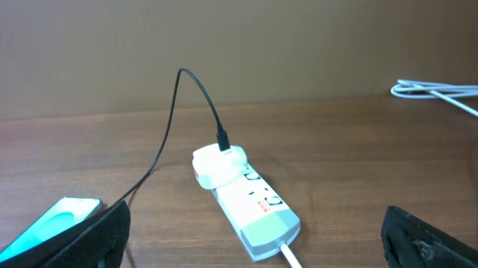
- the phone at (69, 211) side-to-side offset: 24.6 cm to the left.
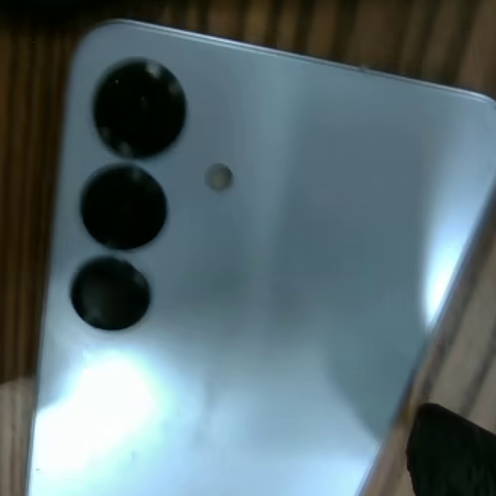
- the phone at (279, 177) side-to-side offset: 1.9 cm to the right.
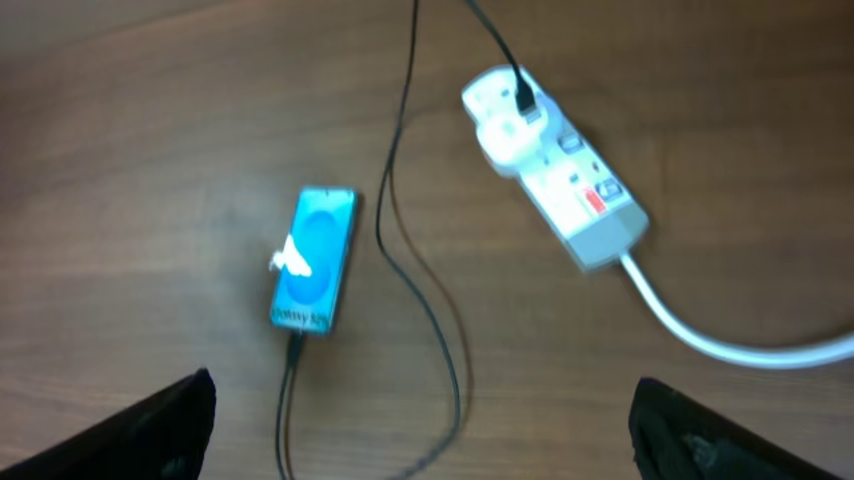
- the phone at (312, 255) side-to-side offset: 11.2 cm to the left.
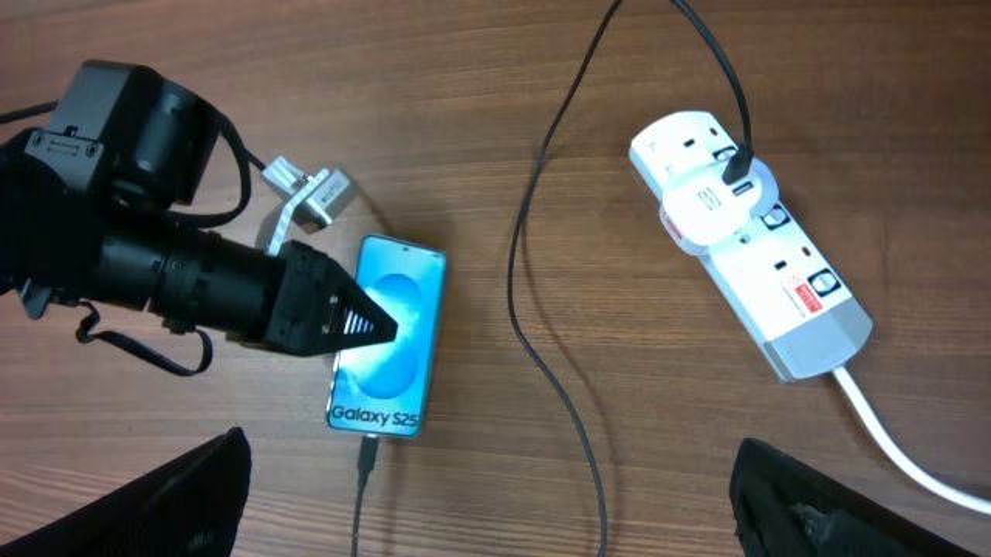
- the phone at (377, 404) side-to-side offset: 8.3 cm to the left.
